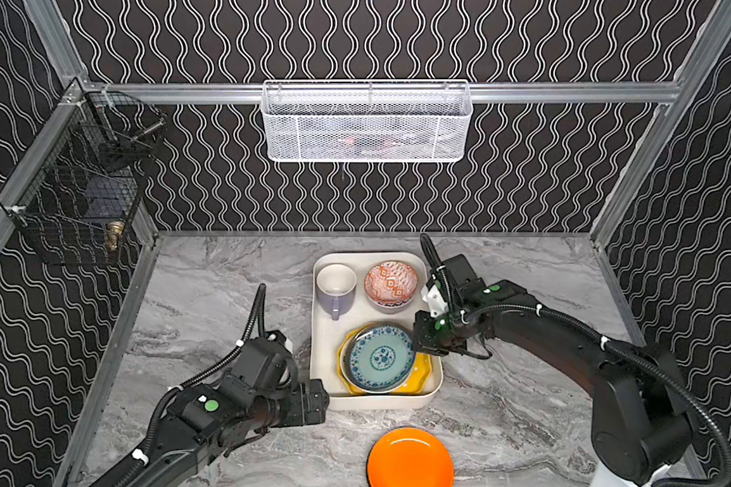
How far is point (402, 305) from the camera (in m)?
1.002
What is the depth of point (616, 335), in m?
1.042
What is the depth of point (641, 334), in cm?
110.1
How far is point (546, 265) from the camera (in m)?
1.171
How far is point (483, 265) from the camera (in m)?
1.166
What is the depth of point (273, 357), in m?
0.615
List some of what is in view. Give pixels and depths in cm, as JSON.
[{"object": "lavender mug", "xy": [336, 285], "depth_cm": 107.6}, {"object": "lavender bowl", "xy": [385, 298], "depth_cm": 106.1}, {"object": "red patterned bowl", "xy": [392, 286], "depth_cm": 107.3}, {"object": "orange rimmed plate underneath", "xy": [407, 460], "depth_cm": 85.3}]
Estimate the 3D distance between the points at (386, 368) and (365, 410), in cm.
9.0
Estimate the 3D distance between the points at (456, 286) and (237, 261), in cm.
62.9
